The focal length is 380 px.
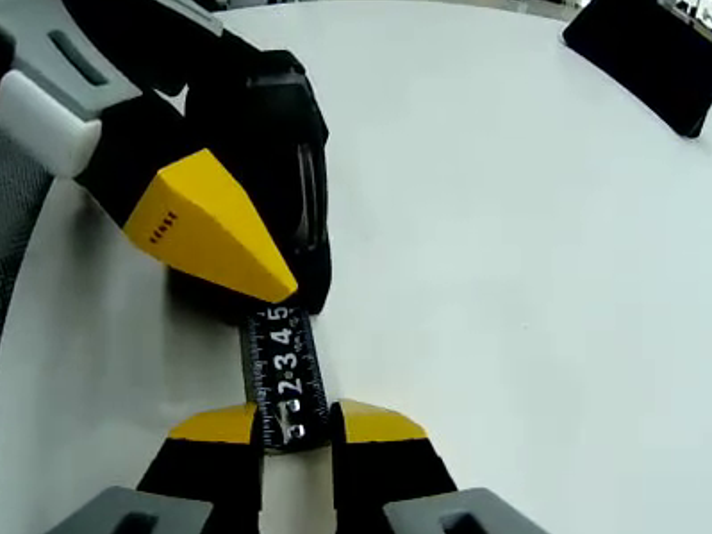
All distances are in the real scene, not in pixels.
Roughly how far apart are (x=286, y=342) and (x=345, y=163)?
11.5 centimetres

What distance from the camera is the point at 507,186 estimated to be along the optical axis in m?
0.207

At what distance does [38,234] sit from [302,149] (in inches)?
6.77

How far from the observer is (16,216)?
0.162m

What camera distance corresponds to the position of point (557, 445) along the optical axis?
125 millimetres

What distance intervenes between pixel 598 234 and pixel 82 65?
0.834 ft

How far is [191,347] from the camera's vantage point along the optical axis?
137 millimetres

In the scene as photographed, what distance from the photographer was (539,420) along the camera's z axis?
0.131 m

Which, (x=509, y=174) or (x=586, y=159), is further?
(x=586, y=159)

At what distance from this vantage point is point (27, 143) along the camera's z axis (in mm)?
69

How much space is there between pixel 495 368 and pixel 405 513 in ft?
0.320

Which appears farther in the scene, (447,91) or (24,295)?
(447,91)

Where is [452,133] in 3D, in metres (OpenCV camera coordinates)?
(0.066, -0.085, 0.233)

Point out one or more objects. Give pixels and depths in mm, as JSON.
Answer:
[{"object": "tape measure", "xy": [272, 170], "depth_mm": 106}]

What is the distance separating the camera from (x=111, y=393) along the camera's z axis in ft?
0.395

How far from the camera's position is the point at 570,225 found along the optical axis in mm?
194

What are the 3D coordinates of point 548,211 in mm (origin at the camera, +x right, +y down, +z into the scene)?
(113, -28, 199)

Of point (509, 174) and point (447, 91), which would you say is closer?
point (509, 174)
